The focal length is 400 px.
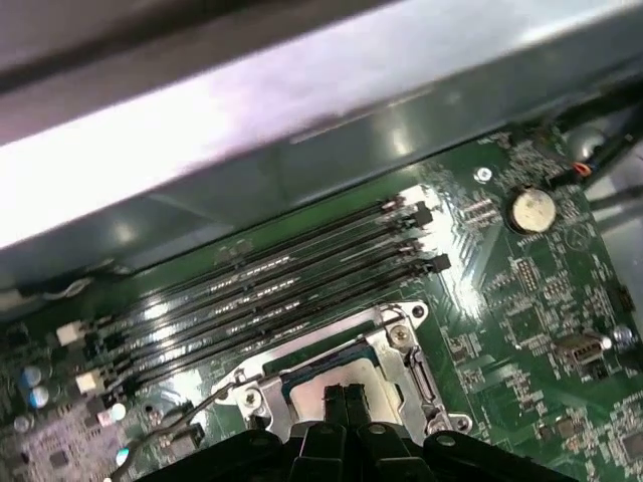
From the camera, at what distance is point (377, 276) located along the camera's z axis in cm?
17.8

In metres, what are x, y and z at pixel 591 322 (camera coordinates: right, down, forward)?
(0.129, 0.037, 0.187)

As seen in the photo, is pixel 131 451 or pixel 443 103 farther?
pixel 131 451

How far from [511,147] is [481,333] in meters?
0.09

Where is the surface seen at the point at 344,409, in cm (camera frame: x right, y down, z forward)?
(0.8, 5.7, 13.7)

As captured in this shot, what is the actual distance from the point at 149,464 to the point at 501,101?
199 millimetres

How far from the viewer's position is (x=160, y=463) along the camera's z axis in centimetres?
17.3

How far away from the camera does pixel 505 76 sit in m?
0.09

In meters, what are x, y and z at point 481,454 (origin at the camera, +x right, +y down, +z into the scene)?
(0.041, 0.053, 0.100)

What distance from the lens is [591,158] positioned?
19.8 centimetres

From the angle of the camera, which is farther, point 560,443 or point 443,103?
point 560,443

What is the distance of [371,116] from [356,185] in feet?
0.32

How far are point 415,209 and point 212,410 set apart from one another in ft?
0.41

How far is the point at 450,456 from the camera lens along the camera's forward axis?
0.10 m

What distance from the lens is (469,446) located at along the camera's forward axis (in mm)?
104

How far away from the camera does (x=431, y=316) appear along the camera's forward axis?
18.2cm

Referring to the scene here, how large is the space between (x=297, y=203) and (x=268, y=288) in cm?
3.9

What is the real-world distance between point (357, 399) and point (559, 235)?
12.4 centimetres

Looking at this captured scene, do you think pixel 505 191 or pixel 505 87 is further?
pixel 505 191

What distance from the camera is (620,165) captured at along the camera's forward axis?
207 millimetres

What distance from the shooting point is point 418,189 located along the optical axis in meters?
0.17
